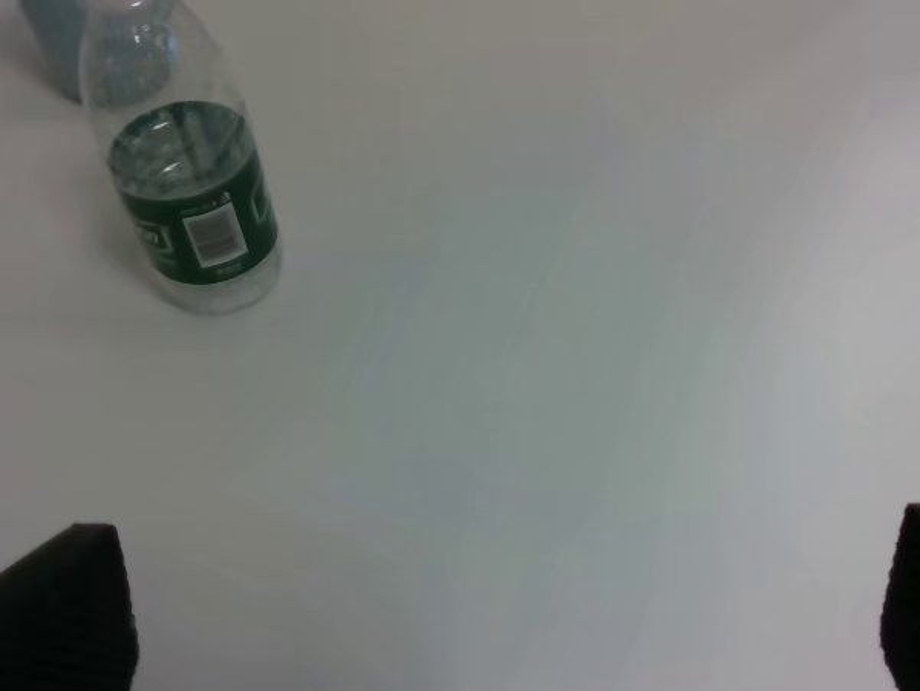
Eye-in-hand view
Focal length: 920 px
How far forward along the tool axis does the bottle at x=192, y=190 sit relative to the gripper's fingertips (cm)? About 24.7 centimetres, forward only.
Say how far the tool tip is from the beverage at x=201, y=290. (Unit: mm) Roughly 303 millimetres.
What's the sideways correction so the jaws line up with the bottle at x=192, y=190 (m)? Maybe 0.113 metres to the left.
